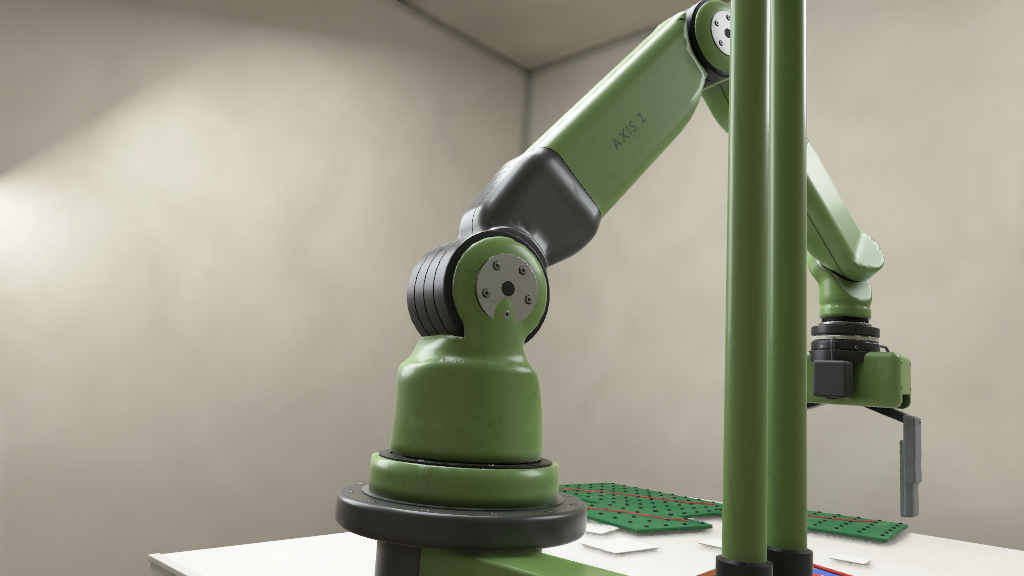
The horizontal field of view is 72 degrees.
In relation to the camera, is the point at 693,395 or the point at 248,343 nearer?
the point at 248,343

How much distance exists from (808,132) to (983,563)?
130.0cm

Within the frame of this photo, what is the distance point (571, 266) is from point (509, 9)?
3.223 ft

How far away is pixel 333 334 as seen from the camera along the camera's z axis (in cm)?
228.9

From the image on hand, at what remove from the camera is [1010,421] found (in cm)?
172.4

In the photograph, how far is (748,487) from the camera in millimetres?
290

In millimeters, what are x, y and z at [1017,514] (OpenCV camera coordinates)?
(1212, 543, 1687)

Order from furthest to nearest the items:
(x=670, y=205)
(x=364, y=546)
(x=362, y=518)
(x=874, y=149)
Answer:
(x=670, y=205)
(x=874, y=149)
(x=364, y=546)
(x=362, y=518)

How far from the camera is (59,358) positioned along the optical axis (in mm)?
1723

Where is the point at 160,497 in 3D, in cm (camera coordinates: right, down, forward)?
(-93.6, 55.8, 187.5)

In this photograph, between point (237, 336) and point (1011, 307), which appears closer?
point (1011, 307)

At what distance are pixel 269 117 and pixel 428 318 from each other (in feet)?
6.231

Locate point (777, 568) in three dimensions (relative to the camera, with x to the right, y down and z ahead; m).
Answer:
(0.119, 0.126, 0.316)

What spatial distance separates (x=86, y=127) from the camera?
1796mm

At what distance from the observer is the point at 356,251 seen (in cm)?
237.3

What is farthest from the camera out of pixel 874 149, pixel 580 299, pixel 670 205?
pixel 580 299

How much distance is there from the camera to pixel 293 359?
2.181 m

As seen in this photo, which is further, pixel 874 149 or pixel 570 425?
pixel 570 425

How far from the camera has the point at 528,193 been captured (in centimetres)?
50.3

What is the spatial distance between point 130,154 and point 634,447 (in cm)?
179.1

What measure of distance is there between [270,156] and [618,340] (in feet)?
4.367

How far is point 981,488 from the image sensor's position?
5.719ft

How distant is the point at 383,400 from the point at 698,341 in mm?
1083
